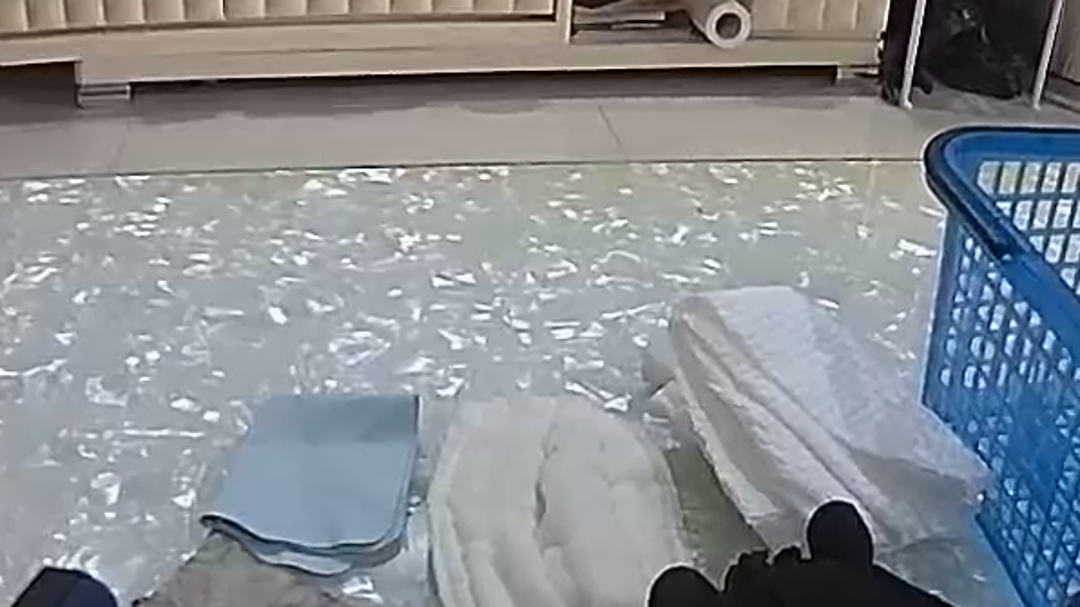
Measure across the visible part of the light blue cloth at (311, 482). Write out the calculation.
Real span ≈ 8.0 cm
Opposite edges: (209, 482), (414, 482)
Span in pixels = 414 − 209 = 205 px
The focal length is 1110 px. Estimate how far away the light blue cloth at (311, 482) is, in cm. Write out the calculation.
Distance from the camera = focal length × real span ÷ span in pixels = 1110 × 8.0 ÷ 205 = 43.3 cm
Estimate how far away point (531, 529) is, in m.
0.383
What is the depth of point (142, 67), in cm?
165.5
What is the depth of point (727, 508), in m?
0.426
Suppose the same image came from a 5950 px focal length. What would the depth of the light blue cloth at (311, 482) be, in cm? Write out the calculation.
Distance from the camera = focal length × real span ÷ span in pixels = 5950 × 8.0 ÷ 205 = 232.2 cm
